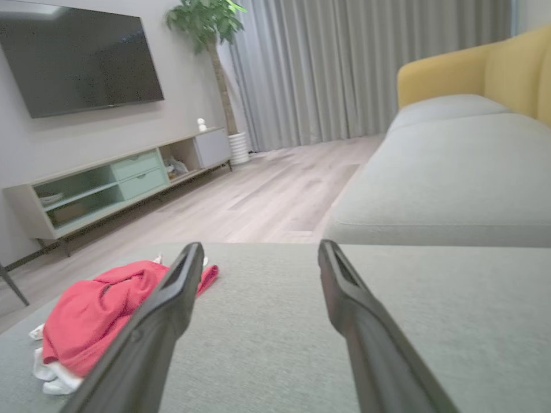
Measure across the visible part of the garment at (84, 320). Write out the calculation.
Actual span ≈ 14.7 cm
Opposite edges: (52, 362), (129, 264)
Span in the image = √((129 - 52)² + (362 - 264)²) = 125 px
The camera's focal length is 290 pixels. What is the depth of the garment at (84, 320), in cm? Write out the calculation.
Depth = focal length × actual span / span in the image = 290 × 14.7 / 125 = 34.1 cm
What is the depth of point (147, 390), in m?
0.063
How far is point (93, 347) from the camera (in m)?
0.286
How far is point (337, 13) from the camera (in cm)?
297.4
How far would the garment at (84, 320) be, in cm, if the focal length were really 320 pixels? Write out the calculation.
Depth = focal length × actual span / span in the image = 320 × 14.7 / 125 = 37.6 cm
